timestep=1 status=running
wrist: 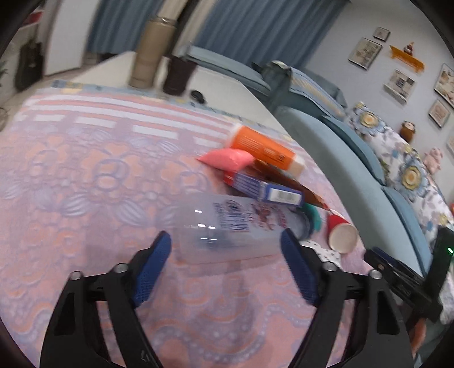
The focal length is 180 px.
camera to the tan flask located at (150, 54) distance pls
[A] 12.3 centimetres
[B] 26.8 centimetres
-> B
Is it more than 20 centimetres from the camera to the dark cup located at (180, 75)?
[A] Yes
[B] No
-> A
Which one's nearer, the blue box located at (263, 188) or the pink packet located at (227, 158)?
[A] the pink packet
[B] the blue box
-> B
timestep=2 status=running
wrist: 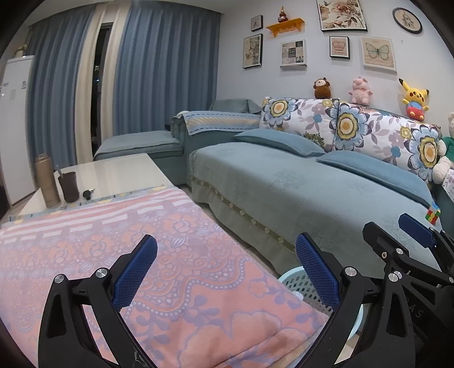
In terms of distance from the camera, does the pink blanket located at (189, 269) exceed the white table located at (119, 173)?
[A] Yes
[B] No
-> B
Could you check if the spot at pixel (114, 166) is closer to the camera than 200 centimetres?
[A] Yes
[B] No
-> A
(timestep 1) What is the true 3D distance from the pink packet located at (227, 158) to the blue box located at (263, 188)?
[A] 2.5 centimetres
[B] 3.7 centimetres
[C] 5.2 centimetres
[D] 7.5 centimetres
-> D
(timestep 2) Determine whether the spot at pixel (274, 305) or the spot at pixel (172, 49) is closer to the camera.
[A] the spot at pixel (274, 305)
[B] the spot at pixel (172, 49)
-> A
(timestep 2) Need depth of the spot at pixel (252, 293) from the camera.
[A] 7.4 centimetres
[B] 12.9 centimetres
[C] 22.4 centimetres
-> C
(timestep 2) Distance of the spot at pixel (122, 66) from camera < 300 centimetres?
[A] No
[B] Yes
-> B
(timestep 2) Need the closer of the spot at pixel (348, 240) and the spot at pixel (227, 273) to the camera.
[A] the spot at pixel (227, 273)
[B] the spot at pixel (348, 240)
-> A
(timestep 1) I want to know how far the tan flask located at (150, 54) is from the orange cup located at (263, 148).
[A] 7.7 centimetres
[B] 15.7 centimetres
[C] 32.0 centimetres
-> C
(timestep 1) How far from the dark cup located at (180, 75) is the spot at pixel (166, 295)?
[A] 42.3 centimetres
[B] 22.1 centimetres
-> A
